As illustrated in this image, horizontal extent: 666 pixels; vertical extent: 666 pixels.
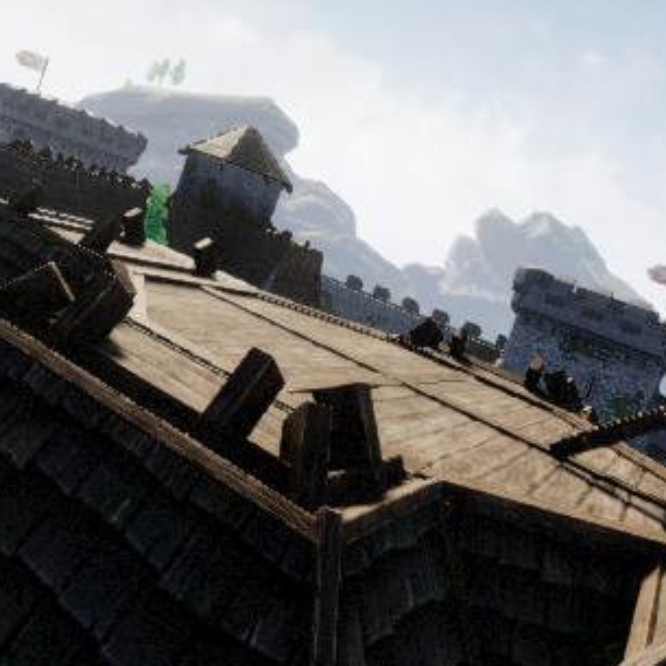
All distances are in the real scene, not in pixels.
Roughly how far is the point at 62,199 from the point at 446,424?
75.8 ft

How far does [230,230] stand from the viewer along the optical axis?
34999 mm

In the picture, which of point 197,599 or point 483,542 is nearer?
point 197,599

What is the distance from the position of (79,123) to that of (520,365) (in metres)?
43.6

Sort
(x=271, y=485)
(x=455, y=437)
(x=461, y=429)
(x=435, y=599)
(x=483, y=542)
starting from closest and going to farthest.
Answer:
(x=271, y=485) < (x=435, y=599) < (x=483, y=542) < (x=455, y=437) < (x=461, y=429)

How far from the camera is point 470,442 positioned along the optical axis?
6177 millimetres

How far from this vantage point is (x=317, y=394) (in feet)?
13.3

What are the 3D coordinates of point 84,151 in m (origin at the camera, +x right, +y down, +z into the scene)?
(-23.96, -17.50, 63.65)

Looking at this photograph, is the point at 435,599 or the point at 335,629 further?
the point at 435,599

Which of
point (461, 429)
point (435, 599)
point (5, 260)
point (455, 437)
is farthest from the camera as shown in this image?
point (5, 260)

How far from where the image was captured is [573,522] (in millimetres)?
4776

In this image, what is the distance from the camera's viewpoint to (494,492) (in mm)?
4642

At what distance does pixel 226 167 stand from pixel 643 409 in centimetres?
3298

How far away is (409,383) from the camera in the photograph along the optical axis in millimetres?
7569

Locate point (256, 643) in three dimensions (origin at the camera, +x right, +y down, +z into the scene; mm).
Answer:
(-313, 1189, 2908)

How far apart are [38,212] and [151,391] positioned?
7.11m

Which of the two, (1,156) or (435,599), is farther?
(1,156)

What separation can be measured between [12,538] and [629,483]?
5.68 metres

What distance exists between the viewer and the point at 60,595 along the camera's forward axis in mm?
3128

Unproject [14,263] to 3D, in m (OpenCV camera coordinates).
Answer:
(-3.76, -0.84, 7.91)

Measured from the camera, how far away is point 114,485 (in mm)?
3372

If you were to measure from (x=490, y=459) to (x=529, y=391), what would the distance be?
5310mm

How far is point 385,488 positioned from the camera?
13.0 ft
